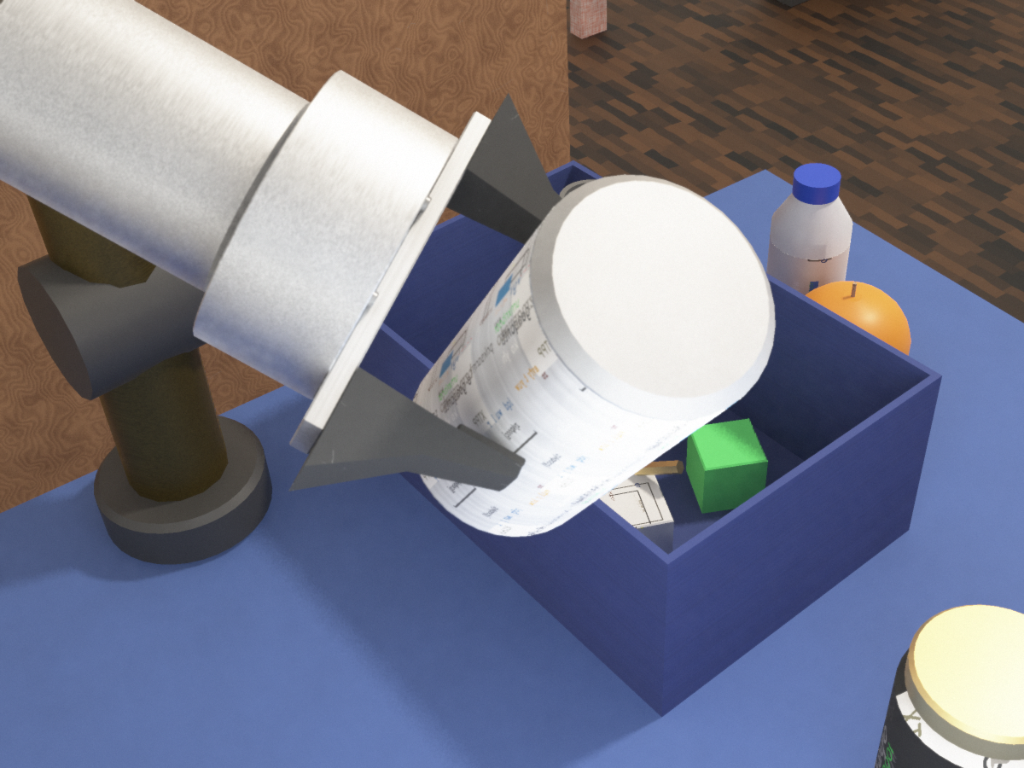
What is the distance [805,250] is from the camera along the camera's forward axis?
0.851 metres

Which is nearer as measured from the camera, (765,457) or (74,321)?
(74,321)

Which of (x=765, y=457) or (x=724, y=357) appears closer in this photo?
(x=724, y=357)

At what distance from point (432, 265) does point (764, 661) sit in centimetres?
32.1

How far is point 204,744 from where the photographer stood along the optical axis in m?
0.679

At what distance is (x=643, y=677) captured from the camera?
2.206 feet

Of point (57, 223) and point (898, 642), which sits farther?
point (898, 642)

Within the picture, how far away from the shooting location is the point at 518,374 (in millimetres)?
324

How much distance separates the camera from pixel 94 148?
324mm

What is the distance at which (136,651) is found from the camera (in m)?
0.727

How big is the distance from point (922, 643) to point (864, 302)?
323 millimetres

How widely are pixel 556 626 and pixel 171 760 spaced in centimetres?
21.7

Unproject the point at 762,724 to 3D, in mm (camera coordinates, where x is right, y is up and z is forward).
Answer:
(129, -176, 670)

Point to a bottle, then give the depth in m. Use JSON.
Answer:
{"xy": [811, 231], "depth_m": 0.846}

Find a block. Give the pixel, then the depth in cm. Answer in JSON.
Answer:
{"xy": [725, 464], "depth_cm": 75.7}

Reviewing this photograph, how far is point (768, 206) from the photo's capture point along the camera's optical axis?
3.382ft

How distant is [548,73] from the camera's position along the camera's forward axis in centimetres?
127.5

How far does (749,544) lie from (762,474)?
0.130m

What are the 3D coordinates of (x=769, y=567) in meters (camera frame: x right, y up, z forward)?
(0.133, -0.095, 0.669)
